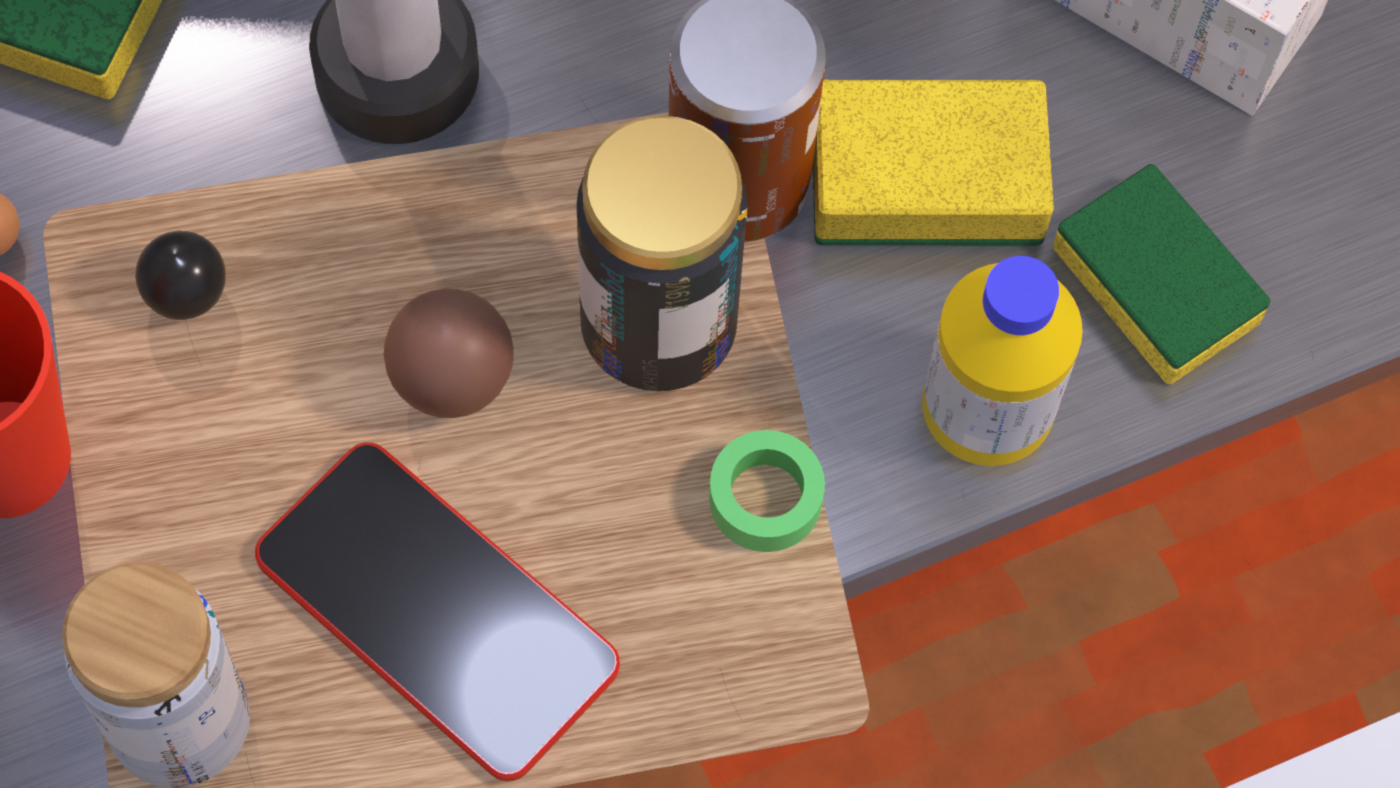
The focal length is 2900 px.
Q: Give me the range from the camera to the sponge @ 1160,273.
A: 1.30 m
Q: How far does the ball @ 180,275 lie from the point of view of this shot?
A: 1.27 m
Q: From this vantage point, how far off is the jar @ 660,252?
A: 1.17 m
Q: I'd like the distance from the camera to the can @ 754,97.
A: 1.22 m
